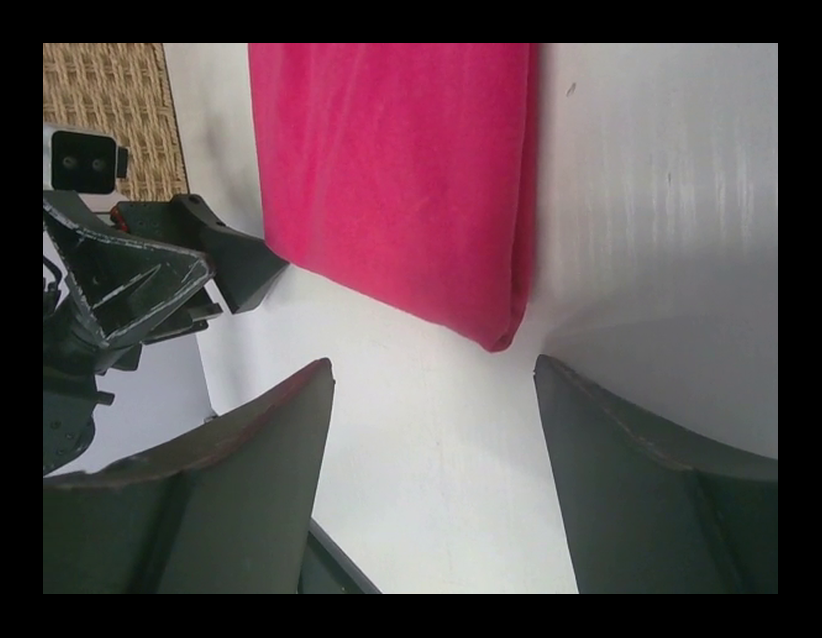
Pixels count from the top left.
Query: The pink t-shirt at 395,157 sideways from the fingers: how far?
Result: 1.4 cm left
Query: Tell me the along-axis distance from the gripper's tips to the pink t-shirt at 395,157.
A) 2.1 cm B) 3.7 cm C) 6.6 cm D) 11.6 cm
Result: C
